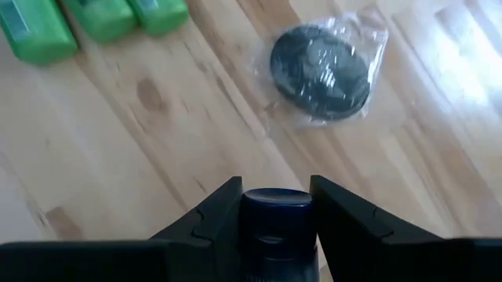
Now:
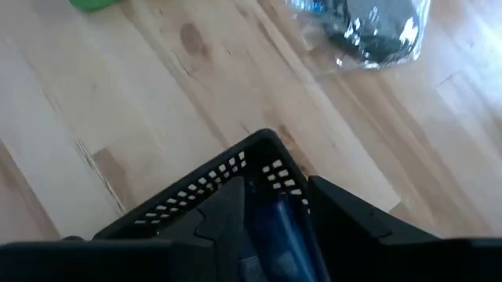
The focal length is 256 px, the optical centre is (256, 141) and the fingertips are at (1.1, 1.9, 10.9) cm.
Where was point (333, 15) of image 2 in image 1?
[289, 74]
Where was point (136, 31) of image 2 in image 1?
[91, 85]
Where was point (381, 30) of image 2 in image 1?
[333, 90]
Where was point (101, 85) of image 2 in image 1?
[54, 141]
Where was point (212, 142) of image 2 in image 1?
[167, 197]
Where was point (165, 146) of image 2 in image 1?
[120, 201]
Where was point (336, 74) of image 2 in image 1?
[289, 130]
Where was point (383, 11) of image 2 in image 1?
[334, 70]
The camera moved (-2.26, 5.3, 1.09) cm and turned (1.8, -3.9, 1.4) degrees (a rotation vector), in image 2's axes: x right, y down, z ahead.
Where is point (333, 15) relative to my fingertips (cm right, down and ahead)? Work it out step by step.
In image 1: (289, 74)
Lens distortion: small
With the camera's turn undone = (289, 74) rotated by (-1.8, 3.9, -1.4) degrees = (305, 81)
Parallax in y = 81 - 15 = 66 px
Pixels from centre = 81 - 141 = -60 px
Depth = (focal length * move down - pixels from centre * move ahead) / parallax = (256 * 5.3 - (-60) * 1.09) / 66 = (1356.8 - (-65.4)) / 66 = 1422.2 / 66 = 21.5 cm
Right of the camera = (x - centre x) * depth / focal length = (333 - 256) * 21.5 / 256 = 6.5 cm
Down from the camera = (y - centre y) * depth / focal length = (15 - 141) * 21.5 / 256 = -10.6 cm
Offset = (right, down, depth) - fingertips = (6.5, -10.6, 21.5) - (1.1, 1.9, 10.9) = (5.4, -12.5, 10.6) cm
If I closed now, would that point be between the fingertips? no
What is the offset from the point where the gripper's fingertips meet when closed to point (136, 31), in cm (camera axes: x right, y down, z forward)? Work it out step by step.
In image 1: (91, 85)
Lens distortion: small
With the camera's turn undone = (91, 85) rotated by (-1.8, 3.9, -1.4) degrees = (114, 99)
Parallax in y = 99 - 31 = 68 px
Pixels from centre = 99 - 141 = -42 px
Depth = (focal length * move down - pixels from centre * move ahead) / parallax = (256 * 5.3 - (-42) * 1.09) / 68 = (1356.8 - (-45.78)) / 68 = 1402.58 / 68 = 20.6 cm
Right of the camera: about -9.9 cm
Down from the camera: about -9.0 cm
Offset = (right, down, depth) - fingertips = (-9.9, -9.0, 20.6) - (1.1, 1.9, 10.9) = (-11.0, -10.9, 9.7) cm
If I closed now, would that point be between the fingertips? no
